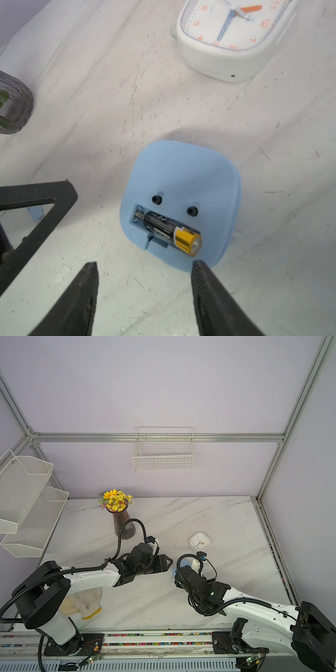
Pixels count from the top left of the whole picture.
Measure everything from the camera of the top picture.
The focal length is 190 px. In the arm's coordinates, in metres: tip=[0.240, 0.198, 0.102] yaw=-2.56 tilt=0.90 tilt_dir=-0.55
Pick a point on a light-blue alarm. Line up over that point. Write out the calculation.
Light-blue alarm: pixel (183, 174)
Where the gripper would land: (177, 259)
Gap right in the image ~ 0.009 m
Gap up in the image ~ 0.059 m
Image right, in the arm's axes = (cos(yaw), sin(yaw)) = (cos(-2.56), sin(-2.56)) = (-0.836, -0.549)
Image up, in the arm's axes = (-sin(yaw), cos(yaw)) = (0.549, -0.836)
Move = gap right * image right + gap up * image up = 0.009 * (-0.836, -0.549) + 0.059 * (0.549, -0.836) = (0.025, -0.054) m
Goal = tip + move = (0.240, 0.198) + (0.025, -0.054) = (0.265, 0.144) m
Length of the move = sqrt(0.025**2 + (-0.054)**2) = 0.060 m
Lined up already (within 0.02 m)? 0.060 >= 0.02, so no
